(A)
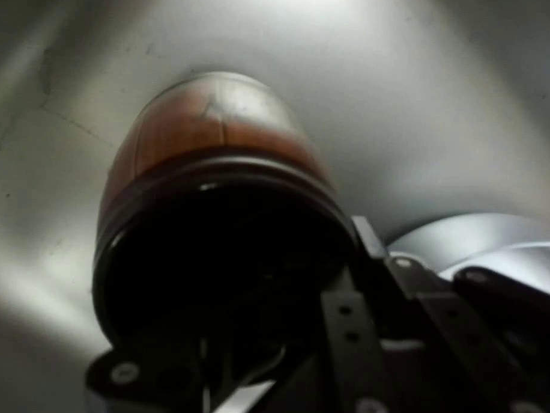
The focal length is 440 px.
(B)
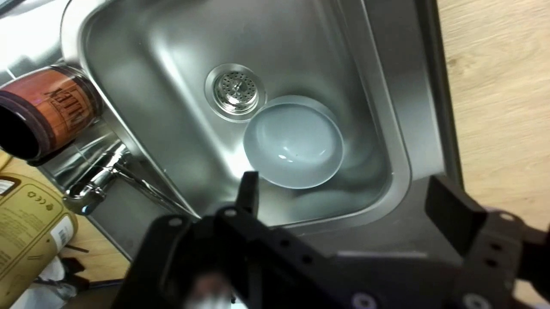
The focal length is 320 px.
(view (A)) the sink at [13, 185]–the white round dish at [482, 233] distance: 24.8 cm
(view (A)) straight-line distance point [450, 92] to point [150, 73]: 15.4 cm
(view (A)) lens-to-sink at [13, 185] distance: 22.3 cm
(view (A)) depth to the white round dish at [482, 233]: 24.1 cm
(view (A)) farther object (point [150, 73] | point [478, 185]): point [478, 185]
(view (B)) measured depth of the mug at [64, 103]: 39.7 cm
